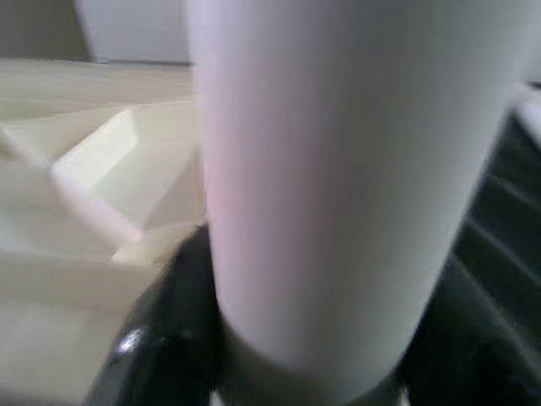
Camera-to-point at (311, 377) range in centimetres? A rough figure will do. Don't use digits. Six centimetres.
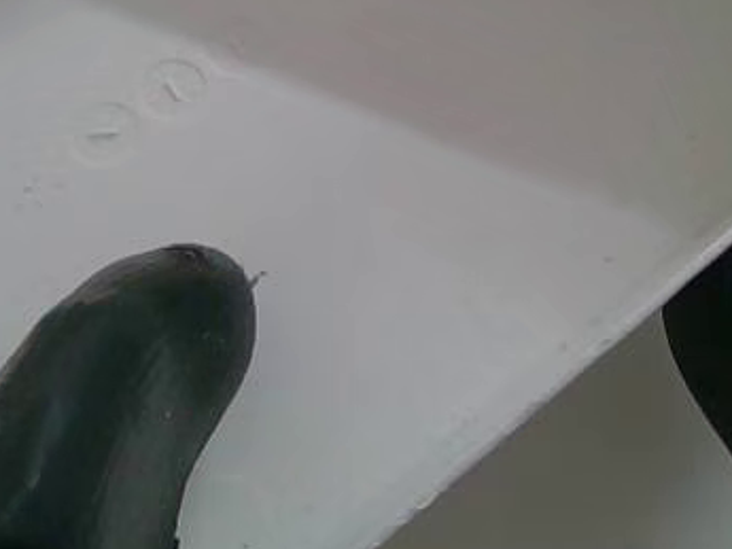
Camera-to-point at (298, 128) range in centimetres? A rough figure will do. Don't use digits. Fourteen centimetres.
